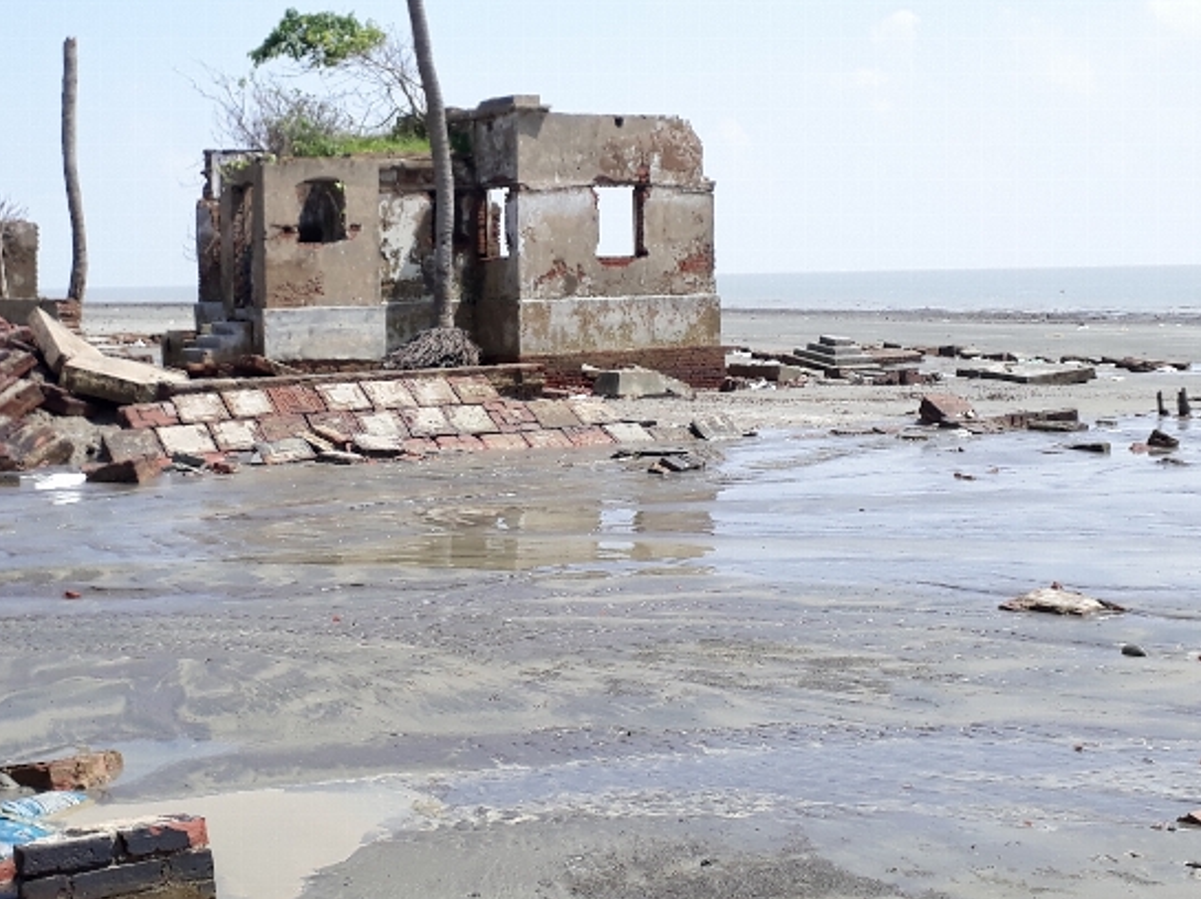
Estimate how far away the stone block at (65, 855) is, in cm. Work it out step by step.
Edges: (14, 862), (117, 847)
Real size ≈ 25.2 cm
Size in the image = √((117 - 14)² + (862 - 847)²) = 104 px
Focal length ≈ 1700 px
Distance from the camera = focal length · real size / size in the image = 1700 · 25.2 / 104 = 411.9 cm
